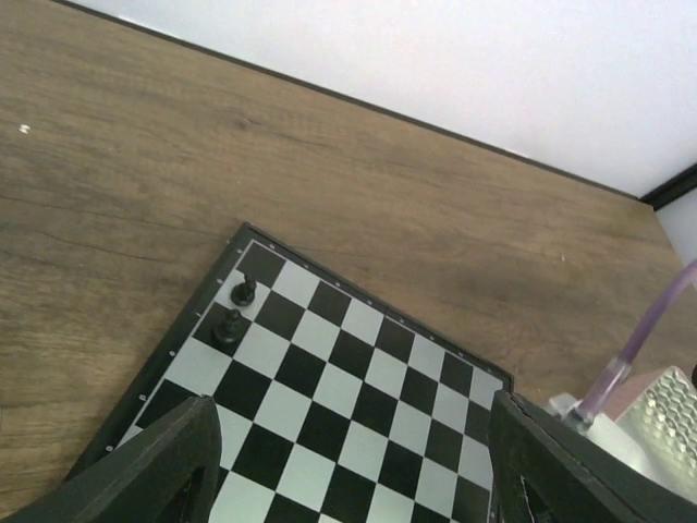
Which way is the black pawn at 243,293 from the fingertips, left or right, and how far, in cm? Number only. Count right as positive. -8.0
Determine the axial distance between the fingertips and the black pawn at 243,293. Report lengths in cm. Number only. 20.1
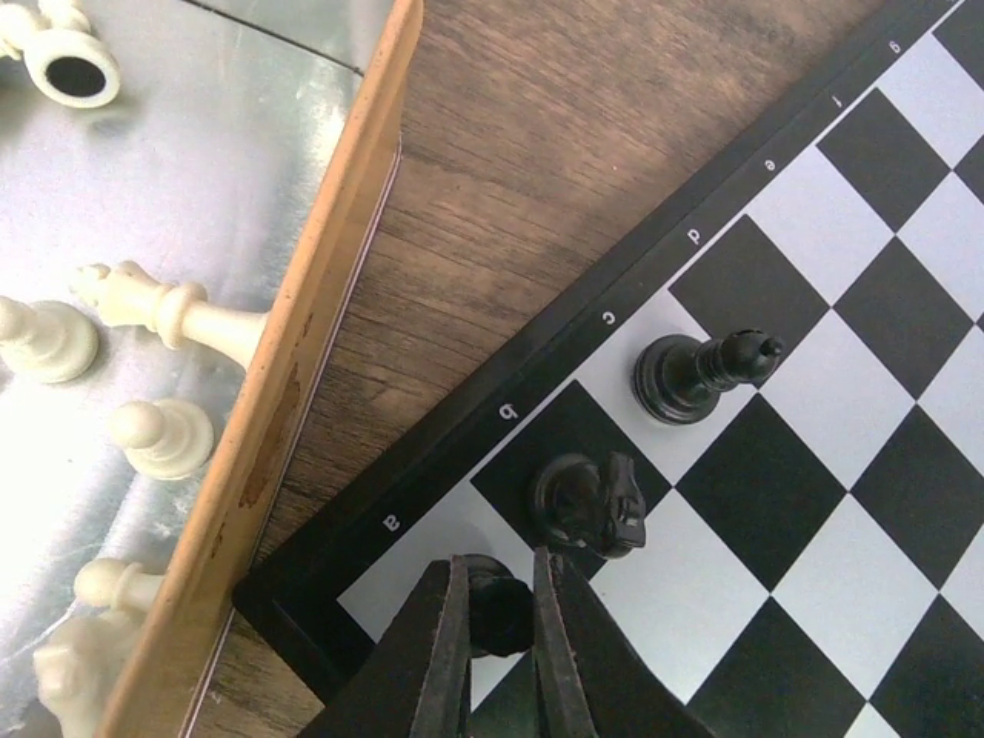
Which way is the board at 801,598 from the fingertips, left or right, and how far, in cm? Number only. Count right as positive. 6.6
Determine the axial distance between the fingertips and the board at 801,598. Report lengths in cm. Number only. 2.6
